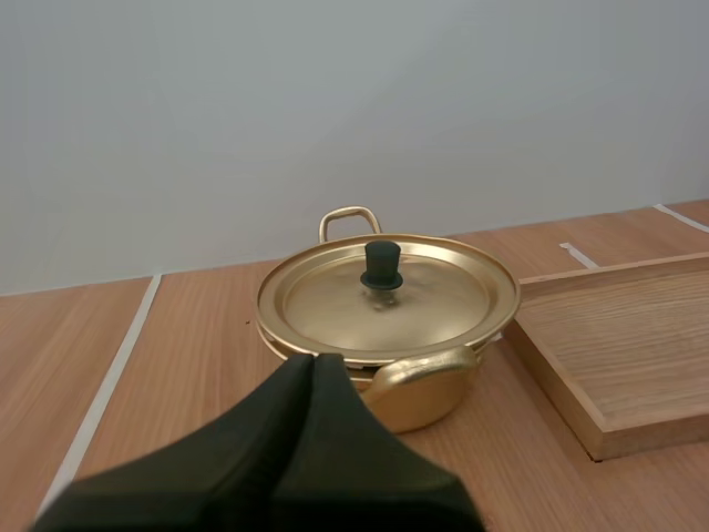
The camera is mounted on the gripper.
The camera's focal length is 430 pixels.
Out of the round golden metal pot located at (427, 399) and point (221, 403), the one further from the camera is point (221, 403).
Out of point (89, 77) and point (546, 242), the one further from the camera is point (546, 242).
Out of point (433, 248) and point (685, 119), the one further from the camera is point (685, 119).
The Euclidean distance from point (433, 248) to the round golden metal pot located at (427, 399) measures 12.4 centimeters.
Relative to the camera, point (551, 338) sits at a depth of 32.8 centimeters.
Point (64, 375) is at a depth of 34.3 centimeters.
